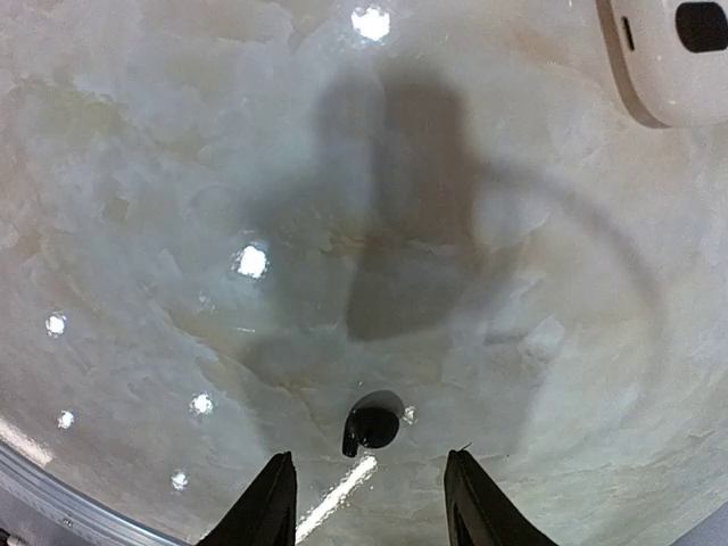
Input: Which object has the greater depth, point [76, 158] or the white case at [671, 51]?
(A) point [76, 158]
(B) the white case at [671, 51]
Output: A
Input: How far does the camera sit from point [291, 230]?
(A) 106 mm
(B) 59 mm
Output: A
Input: Which is closer to the camera if you compare point [620, 34] and point [523, 250]?
(A) point [523, 250]
(B) point [620, 34]
Output: B
Input: Point [437, 354] vs point [445, 38]: how much deeper into the scene is the first?
(A) 200 mm
(B) 93 mm
(C) 43 mm
Output: C
Input: Point [164, 484] — depth?
(A) 349 mm
(B) 177 mm
(C) 248 mm
Output: B
Input: Determine the distance from point [445, 38] to the white case at [671, 51].
(A) 97 mm
(B) 55 mm
Output: B
